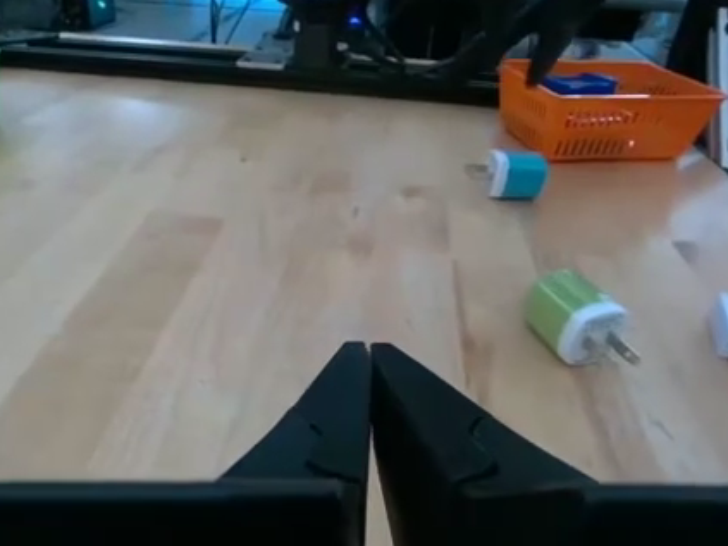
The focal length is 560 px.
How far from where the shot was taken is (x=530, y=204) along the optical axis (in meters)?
0.393

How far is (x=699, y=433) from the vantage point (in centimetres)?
23.2

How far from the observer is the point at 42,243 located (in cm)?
30.0

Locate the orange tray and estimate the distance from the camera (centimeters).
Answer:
(610, 107), 43.1 centimeters

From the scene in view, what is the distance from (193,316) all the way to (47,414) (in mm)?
78

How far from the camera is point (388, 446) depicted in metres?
0.089

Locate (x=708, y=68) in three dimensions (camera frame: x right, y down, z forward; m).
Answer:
(0.304, -0.182, 0.517)

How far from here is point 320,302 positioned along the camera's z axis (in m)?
0.281

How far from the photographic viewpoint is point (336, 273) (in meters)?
0.303

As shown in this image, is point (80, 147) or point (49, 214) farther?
point (80, 147)

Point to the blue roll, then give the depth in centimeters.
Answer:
[513, 173], 38.0 centimeters

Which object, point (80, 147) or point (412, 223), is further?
point (80, 147)

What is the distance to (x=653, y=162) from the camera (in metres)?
0.477

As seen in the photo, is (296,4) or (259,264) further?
(296,4)

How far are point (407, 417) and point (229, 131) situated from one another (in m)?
0.426

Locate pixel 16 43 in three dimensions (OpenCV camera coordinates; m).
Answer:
(-0.391, -0.258, 0.587)

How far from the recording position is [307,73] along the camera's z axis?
0.565 m

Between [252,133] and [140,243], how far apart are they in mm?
186

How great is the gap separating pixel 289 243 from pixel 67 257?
123mm
